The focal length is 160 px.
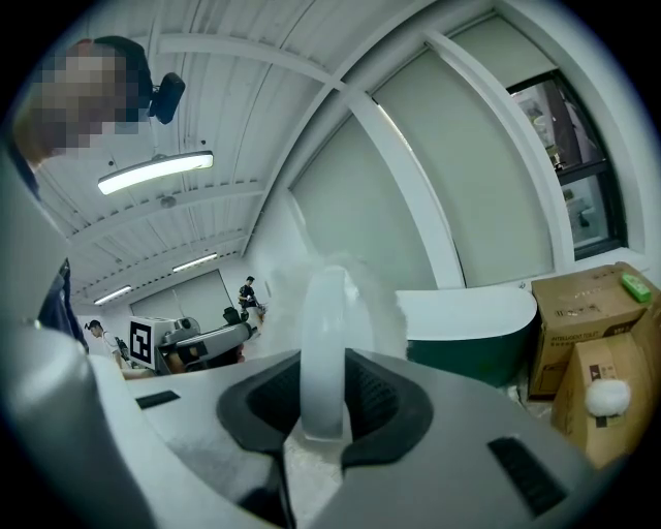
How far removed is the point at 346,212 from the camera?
1.750m

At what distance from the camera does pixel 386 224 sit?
1467 mm

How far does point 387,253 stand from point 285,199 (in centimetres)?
171.4

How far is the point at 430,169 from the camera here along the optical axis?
1021 mm

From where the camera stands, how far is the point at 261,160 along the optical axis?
1838 millimetres

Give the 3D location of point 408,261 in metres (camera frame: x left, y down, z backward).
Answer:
(-0.757, -0.054, -1.429)

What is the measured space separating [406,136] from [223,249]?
14.836 feet

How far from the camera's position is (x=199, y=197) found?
1630mm

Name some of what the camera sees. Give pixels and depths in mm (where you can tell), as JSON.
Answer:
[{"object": "pale handle", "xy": [327, 350]}, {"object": "tub", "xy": [470, 331], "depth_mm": 963}]

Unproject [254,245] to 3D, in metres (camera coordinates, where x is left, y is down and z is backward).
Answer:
(2.017, -0.586, -3.883)

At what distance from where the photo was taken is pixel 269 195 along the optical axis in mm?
2559

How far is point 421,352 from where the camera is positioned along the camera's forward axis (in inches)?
28.67

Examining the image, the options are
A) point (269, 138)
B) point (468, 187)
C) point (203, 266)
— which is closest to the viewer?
point (468, 187)

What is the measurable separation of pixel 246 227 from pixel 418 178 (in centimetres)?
375.1

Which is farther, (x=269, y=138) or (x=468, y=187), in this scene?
(x=269, y=138)

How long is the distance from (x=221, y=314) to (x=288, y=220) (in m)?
3.599

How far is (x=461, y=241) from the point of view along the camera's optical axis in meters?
1.042

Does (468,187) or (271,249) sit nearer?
(468,187)
